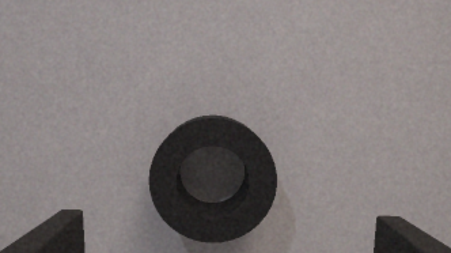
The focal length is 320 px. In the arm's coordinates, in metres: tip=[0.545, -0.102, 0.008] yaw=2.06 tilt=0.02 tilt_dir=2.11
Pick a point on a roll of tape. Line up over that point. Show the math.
Roll of tape: pixel (227, 211)
Where the gripper would land: (220, 196)
Error right in the image ≈ 0.003 m
Error up in the image ≈ -0.001 m
Image right, in the arm's axes = (cos(yaw), sin(yaw)) = (cos(2.06), sin(2.06)) = (-0.470, 0.883)
Image up, in the arm's axes = (-sin(yaw), cos(yaw)) = (-0.883, -0.470)
Move = error right × image right + error up × image up = 0.003 × (-0.470, 0.883) + (-0.001) × (-0.883, -0.470) = (-0.001, 0.003) m
Goal = tip + move = (0.545, -0.102) + (-0.001, 0.003) = (0.544, -0.099) m
Length of the move = √((-0.001)² + 0.003²) = 0.003 m
Lined up to begin with (within 0.02 m)? 0.003 < 0.02, so yes
